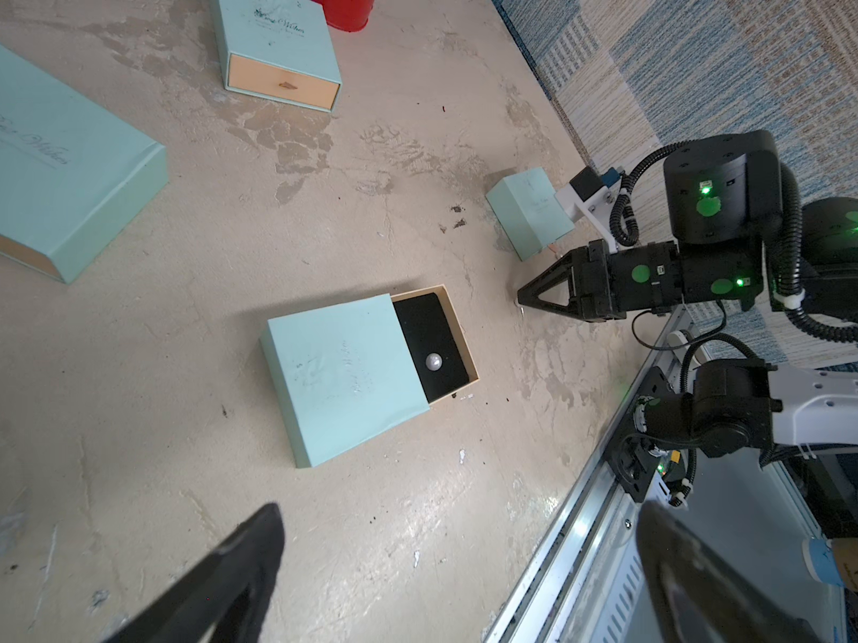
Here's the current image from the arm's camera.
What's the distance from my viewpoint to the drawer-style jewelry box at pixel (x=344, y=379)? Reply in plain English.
Seen from the camera, the drawer-style jewelry box at pixel (x=344, y=379) lies at a depth of 23.8cm.
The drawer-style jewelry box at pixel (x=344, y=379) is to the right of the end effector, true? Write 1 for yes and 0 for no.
0
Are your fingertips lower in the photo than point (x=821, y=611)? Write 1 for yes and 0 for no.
0.
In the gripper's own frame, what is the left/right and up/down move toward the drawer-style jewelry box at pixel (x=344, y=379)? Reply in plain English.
The in-plane displacement from the gripper axis to the drawer-style jewelry box at pixel (x=344, y=379) amounts to 7.9cm left and 5.7cm down.
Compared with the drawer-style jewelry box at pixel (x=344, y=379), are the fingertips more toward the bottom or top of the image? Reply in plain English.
The fingertips are nearer the bottom of the image than the drawer-style jewelry box at pixel (x=344, y=379).
